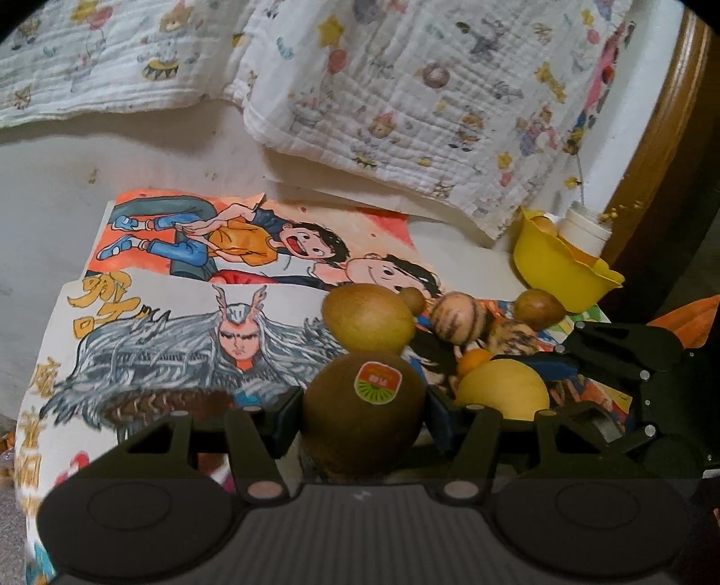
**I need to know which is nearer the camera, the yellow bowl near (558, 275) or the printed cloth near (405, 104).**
The printed cloth

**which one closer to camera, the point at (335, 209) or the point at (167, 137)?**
The point at (167, 137)

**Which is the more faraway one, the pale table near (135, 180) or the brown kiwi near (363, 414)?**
The pale table

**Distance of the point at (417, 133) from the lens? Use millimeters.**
351mm

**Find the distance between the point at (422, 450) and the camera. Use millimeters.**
194mm

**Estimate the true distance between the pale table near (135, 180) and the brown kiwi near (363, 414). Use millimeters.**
357mm

